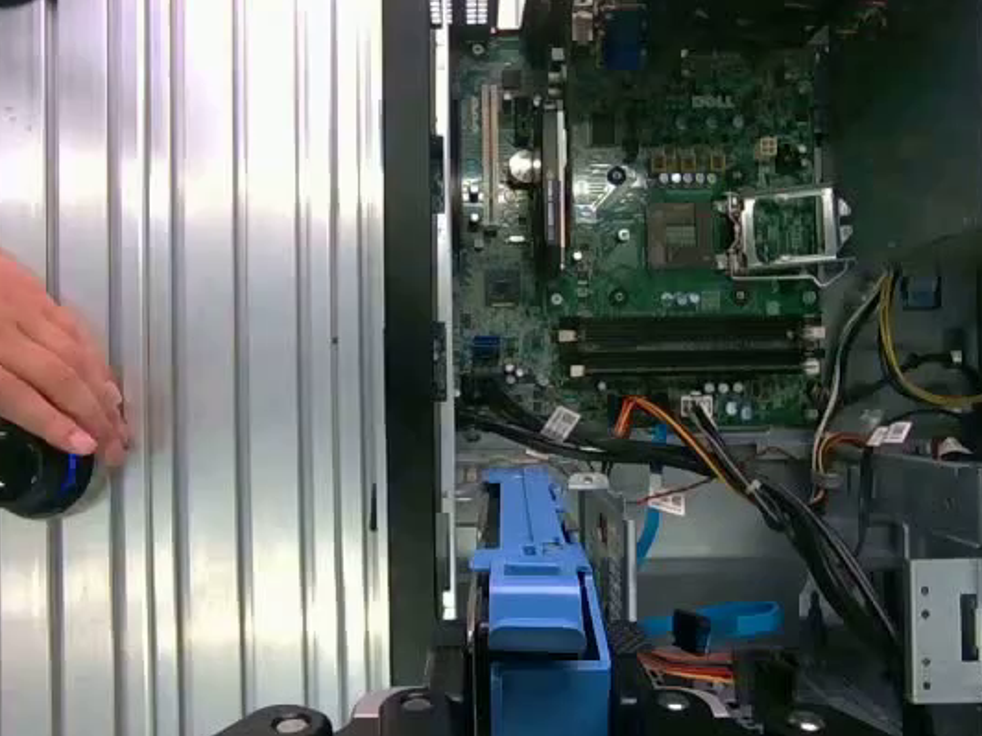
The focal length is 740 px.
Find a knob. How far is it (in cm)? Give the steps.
Pixel: (21, 473)
Edges: (16, 515), (45, 441)
Apparent size = sqrt((45 - 16)^2 + (515 - 441)^2) = 79 px
Actual size ≈ 4.6 cm
Distance = focal length * actual size / apparent size = 740 * 4.6 / 79 = 43.1 cm
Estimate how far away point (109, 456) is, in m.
0.438
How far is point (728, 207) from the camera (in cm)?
44.7
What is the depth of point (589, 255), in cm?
44.7
